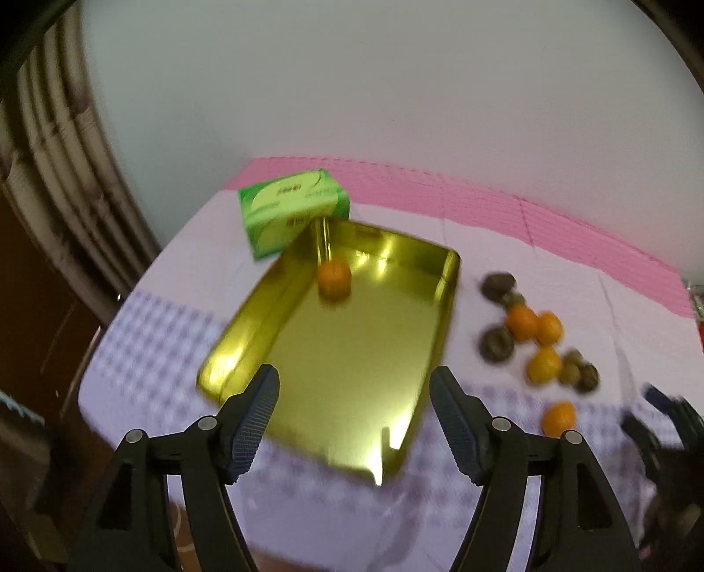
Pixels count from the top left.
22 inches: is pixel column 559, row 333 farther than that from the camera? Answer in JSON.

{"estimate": false}

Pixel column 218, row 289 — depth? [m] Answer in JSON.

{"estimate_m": 0.305}

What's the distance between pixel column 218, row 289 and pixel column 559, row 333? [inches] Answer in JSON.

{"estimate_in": 15.9}

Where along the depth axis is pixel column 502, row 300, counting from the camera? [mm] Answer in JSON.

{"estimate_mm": 285}

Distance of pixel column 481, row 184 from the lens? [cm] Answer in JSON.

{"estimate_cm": 45.1}

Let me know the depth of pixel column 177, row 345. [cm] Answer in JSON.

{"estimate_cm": 26.0}

